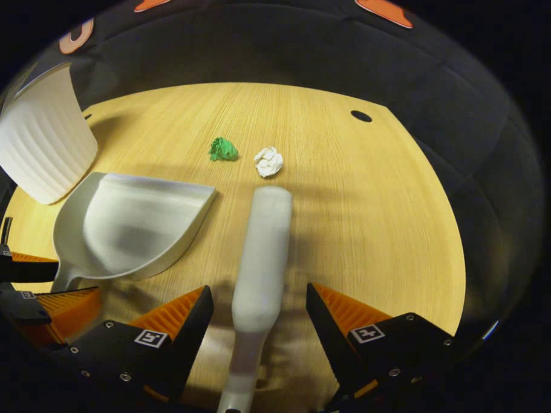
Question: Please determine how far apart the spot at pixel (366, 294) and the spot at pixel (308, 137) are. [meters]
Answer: 0.289 m.

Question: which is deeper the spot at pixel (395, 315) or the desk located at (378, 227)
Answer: The desk located at (378, 227).

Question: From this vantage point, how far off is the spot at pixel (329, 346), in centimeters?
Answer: 8.5 cm.

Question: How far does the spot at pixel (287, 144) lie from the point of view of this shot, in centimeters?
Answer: 31.2 cm.

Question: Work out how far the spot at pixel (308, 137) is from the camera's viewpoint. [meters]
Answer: 0.331 m.

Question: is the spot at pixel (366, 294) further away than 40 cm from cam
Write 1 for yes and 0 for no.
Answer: 0

